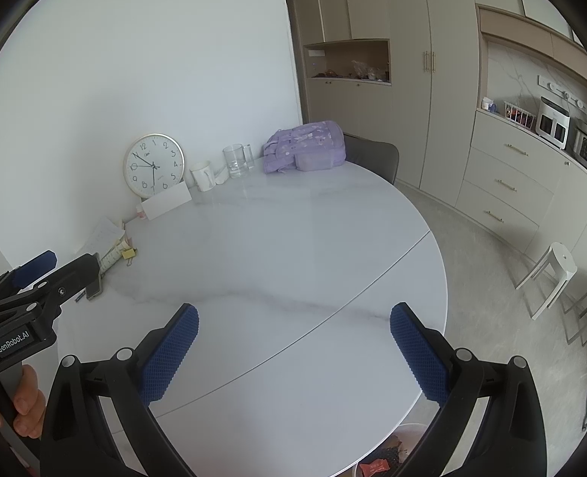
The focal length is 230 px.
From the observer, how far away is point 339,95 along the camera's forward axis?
2.122m

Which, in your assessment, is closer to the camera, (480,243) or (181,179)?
(181,179)

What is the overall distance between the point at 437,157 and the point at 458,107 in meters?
0.496

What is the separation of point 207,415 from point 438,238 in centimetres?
177.2

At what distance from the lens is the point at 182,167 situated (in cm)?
79.6

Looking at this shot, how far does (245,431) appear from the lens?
0.280m

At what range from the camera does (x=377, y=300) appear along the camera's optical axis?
1.447 feet

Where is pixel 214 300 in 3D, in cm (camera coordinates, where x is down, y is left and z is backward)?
(13.9, 17.7, -49.0)

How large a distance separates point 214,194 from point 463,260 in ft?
5.295

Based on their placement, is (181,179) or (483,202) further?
(483,202)

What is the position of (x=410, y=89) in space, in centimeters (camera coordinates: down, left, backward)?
(-123.0, -96.4, -146.0)

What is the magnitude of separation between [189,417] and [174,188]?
2.427 ft

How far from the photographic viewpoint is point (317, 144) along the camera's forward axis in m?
0.842

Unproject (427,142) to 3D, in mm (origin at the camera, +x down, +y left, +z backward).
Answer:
(-812, -1132, -1619)

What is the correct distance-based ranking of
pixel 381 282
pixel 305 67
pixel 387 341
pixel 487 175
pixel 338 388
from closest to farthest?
pixel 338 388
pixel 387 341
pixel 381 282
pixel 487 175
pixel 305 67

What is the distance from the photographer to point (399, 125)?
176.7 cm

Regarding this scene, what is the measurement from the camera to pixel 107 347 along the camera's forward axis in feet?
1.298

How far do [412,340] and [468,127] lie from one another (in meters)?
1.906

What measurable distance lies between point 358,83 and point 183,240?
2146 millimetres

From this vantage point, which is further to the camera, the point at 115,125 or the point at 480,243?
the point at 480,243

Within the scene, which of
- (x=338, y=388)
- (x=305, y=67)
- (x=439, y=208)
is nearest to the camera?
(x=338, y=388)

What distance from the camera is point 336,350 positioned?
379 mm

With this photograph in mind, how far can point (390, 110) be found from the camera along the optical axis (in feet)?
5.722
